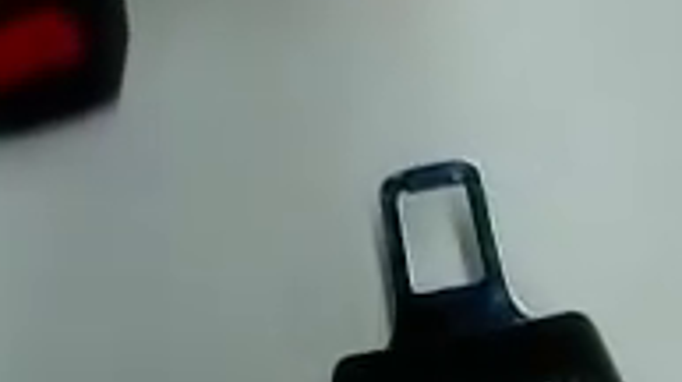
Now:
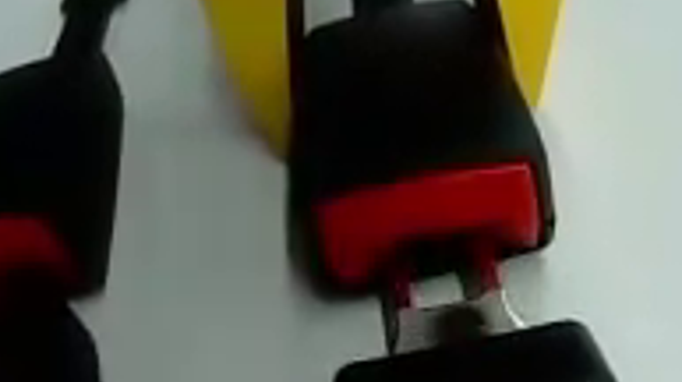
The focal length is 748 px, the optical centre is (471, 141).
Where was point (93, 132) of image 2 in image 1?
out of view
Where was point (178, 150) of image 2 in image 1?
out of view
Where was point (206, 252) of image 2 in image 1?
out of view
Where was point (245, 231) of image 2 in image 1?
out of view
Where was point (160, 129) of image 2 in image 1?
out of view
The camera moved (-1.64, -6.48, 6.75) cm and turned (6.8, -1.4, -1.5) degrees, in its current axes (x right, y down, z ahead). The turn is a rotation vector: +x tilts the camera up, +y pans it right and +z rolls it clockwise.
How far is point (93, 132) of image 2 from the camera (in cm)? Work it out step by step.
In image 1: out of view, so can't triangulate
Estimated depth ≈ 17.3 cm
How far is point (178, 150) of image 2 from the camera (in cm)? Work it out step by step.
In image 1: out of view, so can't triangulate
Estimated depth ≈ 19.3 cm
